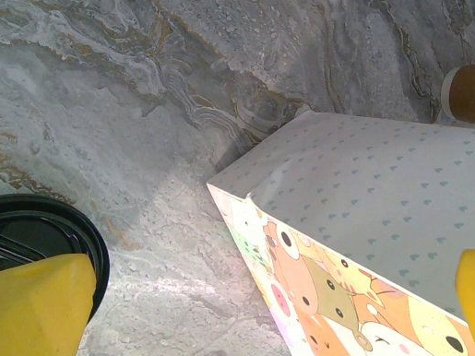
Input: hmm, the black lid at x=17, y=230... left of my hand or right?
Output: Left!
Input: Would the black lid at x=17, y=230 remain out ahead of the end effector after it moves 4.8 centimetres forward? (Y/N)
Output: Y
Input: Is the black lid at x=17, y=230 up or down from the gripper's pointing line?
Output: Down
